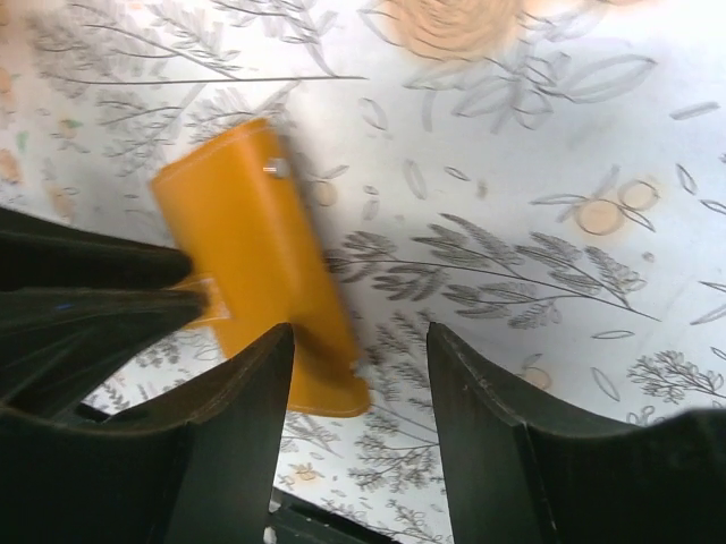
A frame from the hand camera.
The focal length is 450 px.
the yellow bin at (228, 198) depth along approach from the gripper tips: 4 centimetres
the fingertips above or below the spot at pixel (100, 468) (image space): above
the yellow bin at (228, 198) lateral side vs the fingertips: left
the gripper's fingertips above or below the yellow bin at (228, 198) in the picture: below
